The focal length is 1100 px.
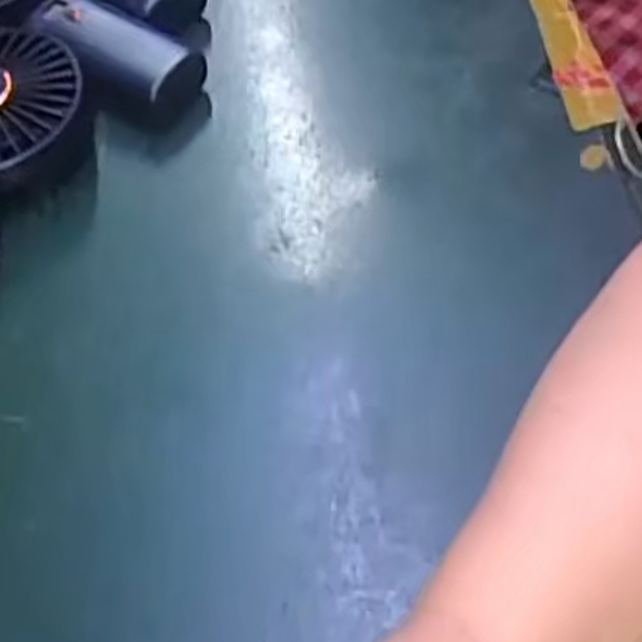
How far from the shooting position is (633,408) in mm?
341

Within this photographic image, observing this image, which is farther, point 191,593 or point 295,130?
point 295,130

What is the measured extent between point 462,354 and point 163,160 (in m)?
0.18

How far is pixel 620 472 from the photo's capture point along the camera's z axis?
33.2cm

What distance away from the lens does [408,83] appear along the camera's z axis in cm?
53.8

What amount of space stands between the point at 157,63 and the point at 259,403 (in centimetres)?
18.7

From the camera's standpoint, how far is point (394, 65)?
54.6 centimetres

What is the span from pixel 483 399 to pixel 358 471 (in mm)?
56

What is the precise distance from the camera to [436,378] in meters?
0.43

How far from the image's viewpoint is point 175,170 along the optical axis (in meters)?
0.52

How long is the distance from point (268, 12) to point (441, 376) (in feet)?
0.84

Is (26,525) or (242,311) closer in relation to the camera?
(26,525)

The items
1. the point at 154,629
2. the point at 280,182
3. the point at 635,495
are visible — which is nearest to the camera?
the point at 635,495

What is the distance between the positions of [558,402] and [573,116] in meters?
0.21

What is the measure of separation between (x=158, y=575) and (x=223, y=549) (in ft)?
0.08

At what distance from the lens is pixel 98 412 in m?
0.45

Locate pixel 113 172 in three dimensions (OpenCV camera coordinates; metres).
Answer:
(-0.098, -0.071, 0.516)

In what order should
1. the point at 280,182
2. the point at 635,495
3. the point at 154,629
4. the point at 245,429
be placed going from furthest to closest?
the point at 280,182
the point at 245,429
the point at 154,629
the point at 635,495

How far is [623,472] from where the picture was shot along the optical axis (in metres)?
0.33

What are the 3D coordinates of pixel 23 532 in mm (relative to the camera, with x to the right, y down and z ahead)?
(-110, 77, 417)

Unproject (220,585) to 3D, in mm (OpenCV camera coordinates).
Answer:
(-35, 92, 401)

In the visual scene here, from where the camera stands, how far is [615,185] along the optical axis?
486 mm

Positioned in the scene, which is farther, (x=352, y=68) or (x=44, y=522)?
(x=352, y=68)
